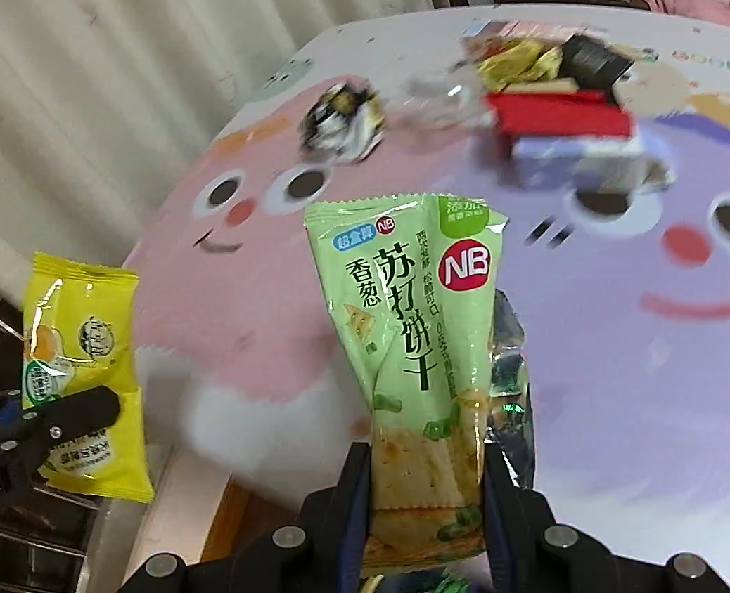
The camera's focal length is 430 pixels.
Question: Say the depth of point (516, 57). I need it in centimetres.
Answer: 30.6 cm

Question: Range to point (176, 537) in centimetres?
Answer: 72.8 cm

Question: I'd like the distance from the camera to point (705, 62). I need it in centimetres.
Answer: 30.3 cm

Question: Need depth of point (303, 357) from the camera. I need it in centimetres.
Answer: 27.0 cm

